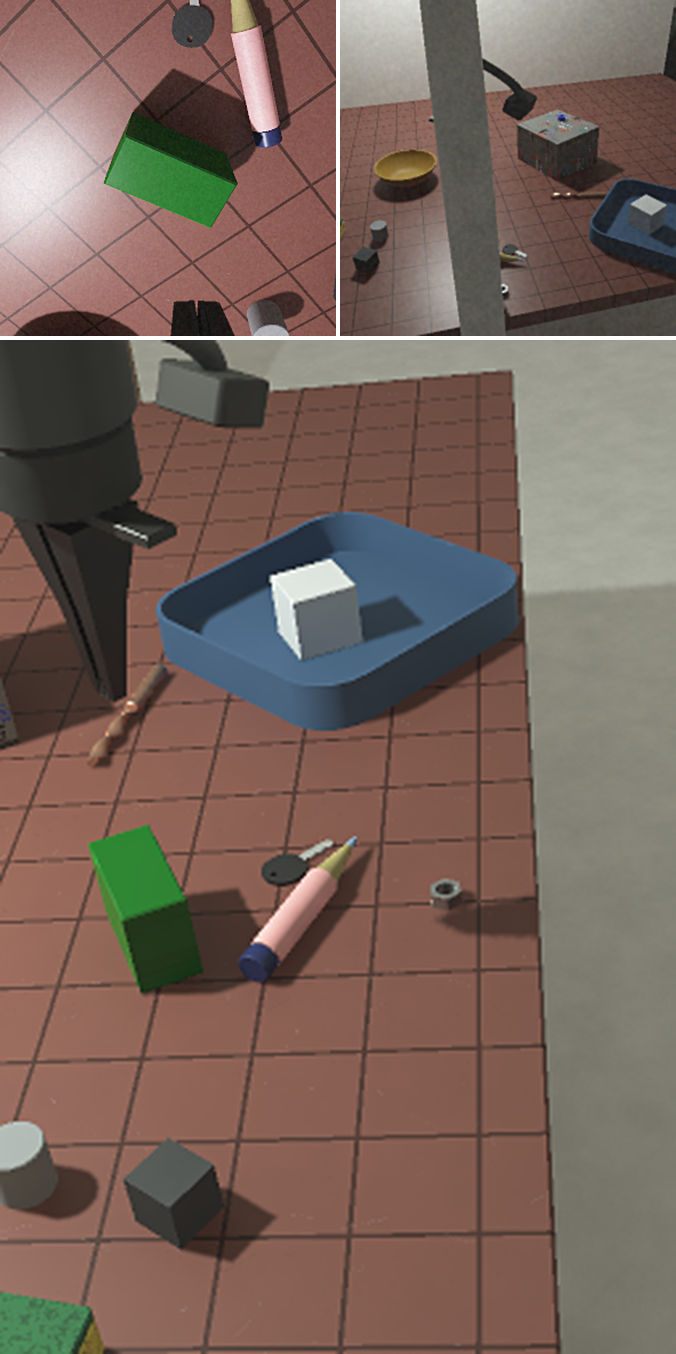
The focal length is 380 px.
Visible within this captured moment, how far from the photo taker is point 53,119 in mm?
271

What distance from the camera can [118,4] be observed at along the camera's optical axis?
0.790 ft

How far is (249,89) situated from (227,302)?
0.629ft

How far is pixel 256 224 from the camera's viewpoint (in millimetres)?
307

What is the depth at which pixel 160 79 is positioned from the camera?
0.260 m

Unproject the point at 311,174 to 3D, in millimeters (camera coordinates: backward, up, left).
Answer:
(-289, -4, -107)

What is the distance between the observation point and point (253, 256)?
1.047 ft

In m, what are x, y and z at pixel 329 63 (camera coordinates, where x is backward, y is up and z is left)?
(-0.257, 0.070, -0.108)

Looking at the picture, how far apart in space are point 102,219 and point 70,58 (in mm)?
127

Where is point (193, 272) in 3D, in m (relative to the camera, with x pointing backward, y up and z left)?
(-0.326, -0.089, -0.021)

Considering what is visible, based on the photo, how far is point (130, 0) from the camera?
0.240 metres

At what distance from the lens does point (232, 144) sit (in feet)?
0.917

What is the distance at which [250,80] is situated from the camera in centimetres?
24.3

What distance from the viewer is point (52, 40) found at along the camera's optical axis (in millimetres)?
249
